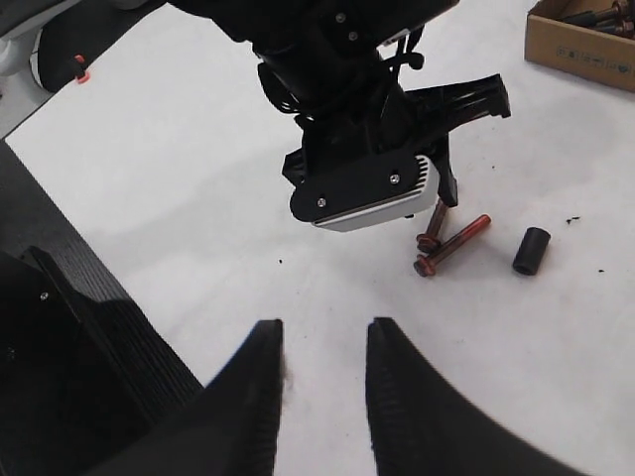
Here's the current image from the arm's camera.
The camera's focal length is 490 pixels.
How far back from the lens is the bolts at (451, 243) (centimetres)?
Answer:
39.2 centimetres
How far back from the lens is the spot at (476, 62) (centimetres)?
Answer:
47.9 centimetres
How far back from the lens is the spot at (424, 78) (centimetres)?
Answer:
48.9 centimetres
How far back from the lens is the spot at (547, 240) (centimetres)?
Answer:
37.1 centimetres
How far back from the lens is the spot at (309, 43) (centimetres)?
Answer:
23.4 centimetres
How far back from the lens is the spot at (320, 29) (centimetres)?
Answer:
23.4 centimetres
